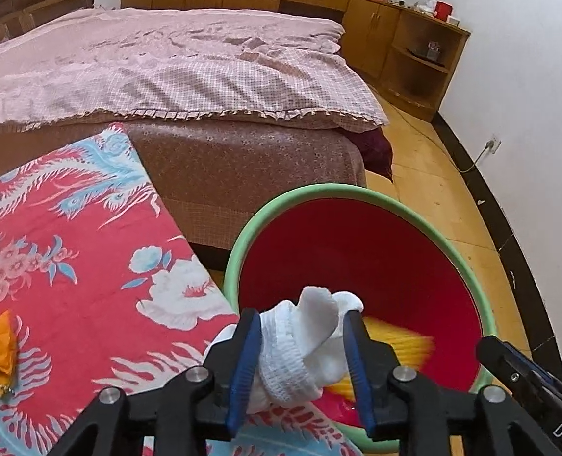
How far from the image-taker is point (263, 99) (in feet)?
1.791

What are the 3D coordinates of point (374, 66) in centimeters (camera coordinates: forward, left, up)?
(222.2, -77.1, 139.5)

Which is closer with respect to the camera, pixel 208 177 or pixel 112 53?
pixel 208 177

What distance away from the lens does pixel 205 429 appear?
62mm

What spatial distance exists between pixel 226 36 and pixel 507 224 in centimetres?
136.1

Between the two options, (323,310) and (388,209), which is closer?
(323,310)

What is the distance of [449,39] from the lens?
1.633m

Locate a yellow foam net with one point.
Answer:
[411,347]

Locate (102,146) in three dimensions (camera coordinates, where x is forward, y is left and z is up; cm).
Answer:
(28.7, 20.2, 9.3)

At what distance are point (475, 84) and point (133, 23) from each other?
2019mm

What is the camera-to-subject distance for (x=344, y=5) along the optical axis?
2076 millimetres

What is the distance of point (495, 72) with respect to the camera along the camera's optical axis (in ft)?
3.909

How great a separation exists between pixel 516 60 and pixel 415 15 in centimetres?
107.7

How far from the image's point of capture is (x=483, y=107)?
1323 millimetres

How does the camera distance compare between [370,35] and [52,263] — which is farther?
[370,35]

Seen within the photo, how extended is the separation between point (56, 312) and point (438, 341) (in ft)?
1.156

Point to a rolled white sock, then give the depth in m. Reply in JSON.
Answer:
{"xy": [305, 352], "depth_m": 0.109}

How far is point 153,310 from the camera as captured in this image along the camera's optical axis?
6.64 inches

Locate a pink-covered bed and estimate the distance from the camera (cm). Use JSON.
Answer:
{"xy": [163, 63], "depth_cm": 60.0}

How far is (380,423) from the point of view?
0.059 metres
